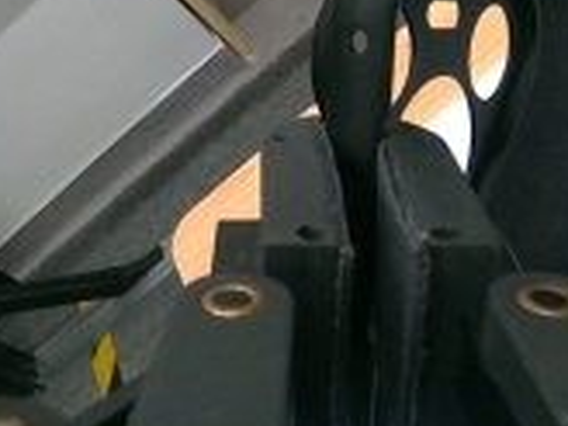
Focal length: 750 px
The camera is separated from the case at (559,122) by 5.9 inches.
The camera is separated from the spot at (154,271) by 56.9 inches.
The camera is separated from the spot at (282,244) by 3.1 inches.
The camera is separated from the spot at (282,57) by 60.0 inches.
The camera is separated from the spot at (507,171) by 5.9 inches.
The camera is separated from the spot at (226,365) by 2.5 inches.
